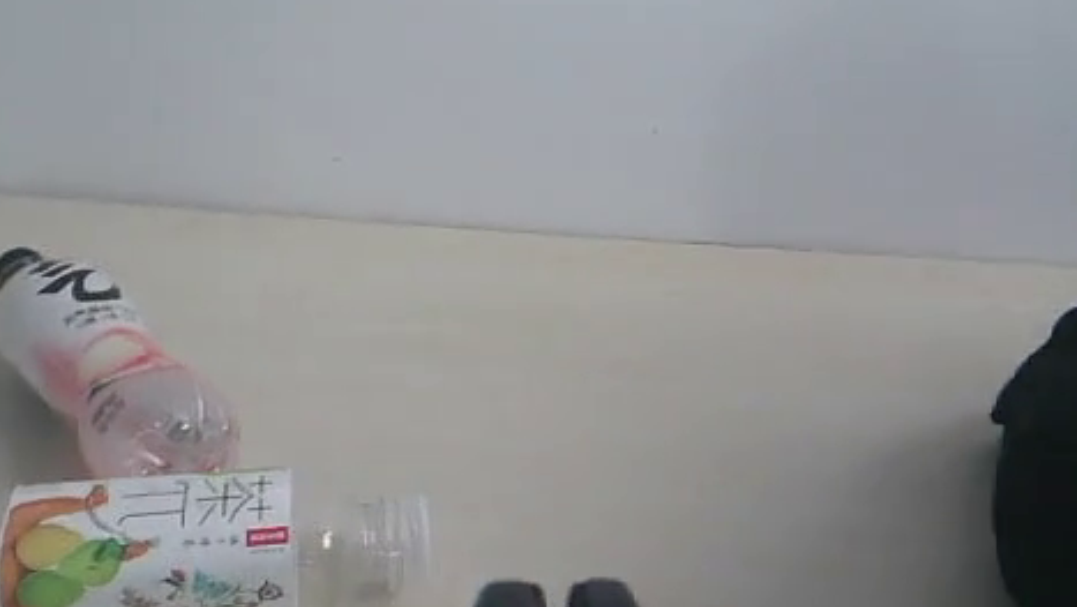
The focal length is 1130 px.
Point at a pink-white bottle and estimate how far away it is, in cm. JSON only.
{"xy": [70, 328], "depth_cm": 55.8}
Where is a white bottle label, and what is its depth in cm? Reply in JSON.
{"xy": [130, 564], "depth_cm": 44.5}
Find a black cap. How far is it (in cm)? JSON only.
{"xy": [17, 255], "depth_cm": 61.9}
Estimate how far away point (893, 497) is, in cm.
59.5
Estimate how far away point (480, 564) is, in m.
0.532
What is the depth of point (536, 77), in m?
0.713
